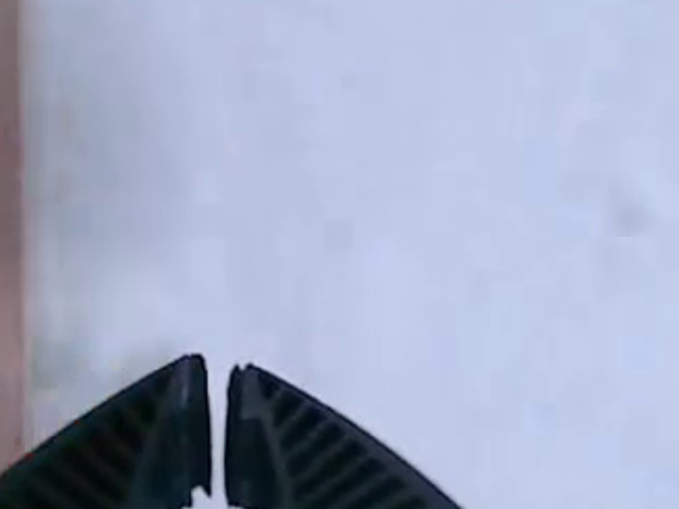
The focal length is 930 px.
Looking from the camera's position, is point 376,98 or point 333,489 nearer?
point 333,489

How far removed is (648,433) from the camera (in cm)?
16.5

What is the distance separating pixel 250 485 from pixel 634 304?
7.6cm

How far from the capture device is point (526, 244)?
0.502ft

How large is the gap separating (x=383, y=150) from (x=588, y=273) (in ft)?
0.13

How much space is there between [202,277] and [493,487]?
0.06 m

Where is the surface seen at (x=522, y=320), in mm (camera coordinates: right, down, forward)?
(30, 11, 158)

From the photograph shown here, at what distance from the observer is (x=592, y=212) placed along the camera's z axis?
0.498ft

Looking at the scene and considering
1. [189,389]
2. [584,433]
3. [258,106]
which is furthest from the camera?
[584,433]

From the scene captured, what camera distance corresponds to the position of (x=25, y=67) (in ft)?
0.46

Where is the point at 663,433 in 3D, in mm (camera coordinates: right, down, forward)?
(56, 31, 166)

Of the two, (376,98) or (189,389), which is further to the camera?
(376,98)

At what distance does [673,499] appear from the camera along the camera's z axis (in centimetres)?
17.0

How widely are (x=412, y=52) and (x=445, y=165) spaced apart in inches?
0.72

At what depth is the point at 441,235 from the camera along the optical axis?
0.15m

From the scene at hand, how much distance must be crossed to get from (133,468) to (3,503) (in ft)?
0.05

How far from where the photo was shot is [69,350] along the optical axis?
15.5 cm

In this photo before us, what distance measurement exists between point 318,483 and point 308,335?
55 mm

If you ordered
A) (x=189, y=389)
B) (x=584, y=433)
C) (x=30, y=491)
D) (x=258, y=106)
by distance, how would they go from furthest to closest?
(x=584, y=433), (x=258, y=106), (x=189, y=389), (x=30, y=491)

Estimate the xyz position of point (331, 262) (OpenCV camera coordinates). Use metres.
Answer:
(-0.001, 0.001, 0.152)

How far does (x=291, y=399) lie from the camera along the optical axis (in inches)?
4.67

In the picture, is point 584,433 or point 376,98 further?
point 584,433

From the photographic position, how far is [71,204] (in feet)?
0.48
